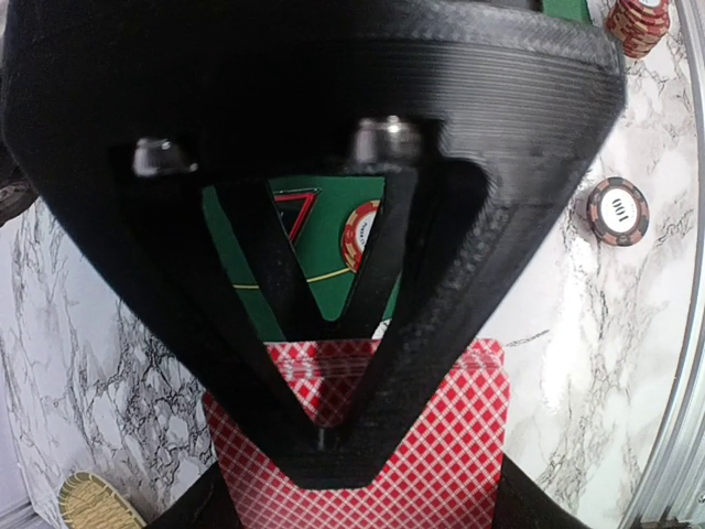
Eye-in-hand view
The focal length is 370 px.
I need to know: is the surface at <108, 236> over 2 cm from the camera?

yes

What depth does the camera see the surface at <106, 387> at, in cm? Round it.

around 28 cm

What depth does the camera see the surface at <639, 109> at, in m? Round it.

around 0.19 m

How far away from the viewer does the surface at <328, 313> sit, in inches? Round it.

around 9 in

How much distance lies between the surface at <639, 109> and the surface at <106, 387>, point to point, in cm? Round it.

around 48 cm

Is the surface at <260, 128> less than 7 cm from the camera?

yes

